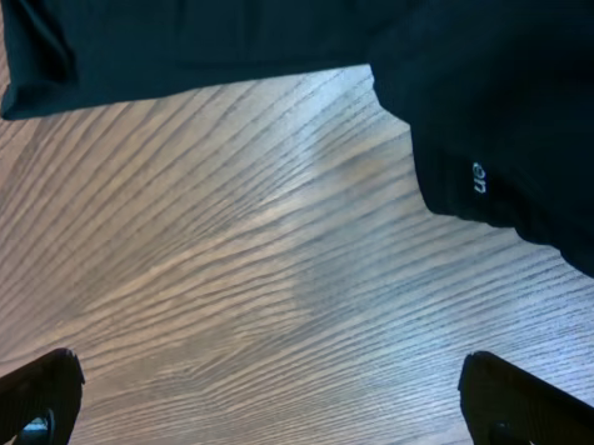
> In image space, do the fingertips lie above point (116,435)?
yes
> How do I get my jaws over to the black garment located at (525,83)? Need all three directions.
right: 80 mm, up: 59 mm, forward: 62 mm
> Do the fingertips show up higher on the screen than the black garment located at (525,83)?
no
